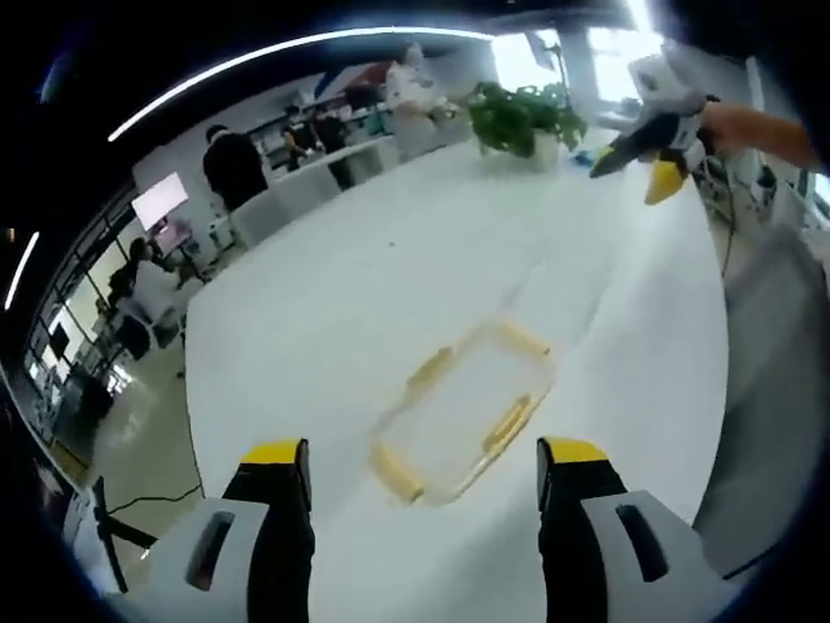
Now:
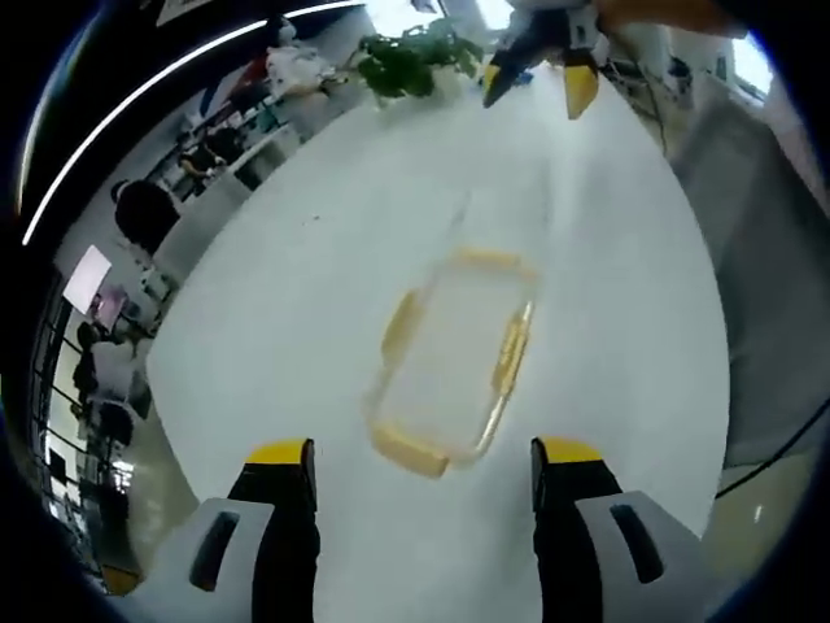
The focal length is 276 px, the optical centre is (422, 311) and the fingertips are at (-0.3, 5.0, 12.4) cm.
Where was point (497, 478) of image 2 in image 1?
[464, 518]
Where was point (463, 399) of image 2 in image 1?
[457, 448]
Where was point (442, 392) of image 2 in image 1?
[442, 437]
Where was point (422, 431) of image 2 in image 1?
[414, 463]
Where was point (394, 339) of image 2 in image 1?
[420, 380]
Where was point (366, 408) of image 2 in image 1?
[376, 424]
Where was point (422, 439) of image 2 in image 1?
[409, 468]
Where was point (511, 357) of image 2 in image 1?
[507, 431]
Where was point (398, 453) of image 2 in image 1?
[386, 472]
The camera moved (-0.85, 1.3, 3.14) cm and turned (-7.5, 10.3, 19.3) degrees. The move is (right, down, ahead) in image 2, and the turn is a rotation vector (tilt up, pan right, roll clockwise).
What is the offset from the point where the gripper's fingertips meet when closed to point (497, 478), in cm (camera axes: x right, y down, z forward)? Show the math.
Same point in image 1: (464, 518)
Lens distortion: too large to triangulate
Depth ~ 16.7 cm
Right of the camera ~ 5.4 cm
Down from the camera ~ 12.0 cm
From the fingertips = (right, down, depth) - fingertips = (5.4, 12.0, 16.7) - (-0.3, 5.0, 12.4) = (5.7, 7.0, 4.3) cm
Would closing now pinch that exact spot? no
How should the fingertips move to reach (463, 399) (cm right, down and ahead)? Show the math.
Same point in image 1: (457, 448)
Lens distortion: too large to triangulate
Depth ~ 20.8 cm
Right of the camera ~ 3.2 cm
Down from the camera ~ 6.9 cm
From the fingertips = (right, down, depth) - fingertips = (3.2, 6.9, 20.8) - (-0.3, 5.0, 12.4) = (3.5, 1.9, 8.4) cm
Would closing now pinch that exact spot? no
